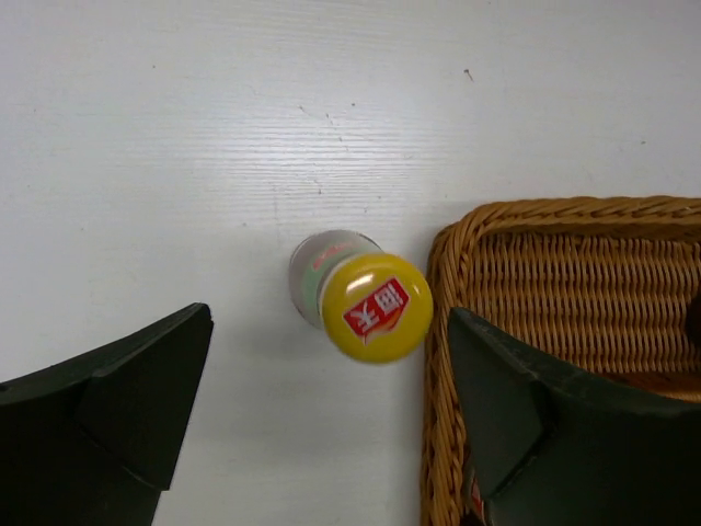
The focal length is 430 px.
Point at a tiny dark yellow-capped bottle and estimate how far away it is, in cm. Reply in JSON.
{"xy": [356, 290], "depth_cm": 12.2}
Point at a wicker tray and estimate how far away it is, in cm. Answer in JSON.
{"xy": [593, 279], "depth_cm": 32.7}
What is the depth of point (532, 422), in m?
0.08
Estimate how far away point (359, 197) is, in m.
0.31
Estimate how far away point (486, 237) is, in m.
0.32
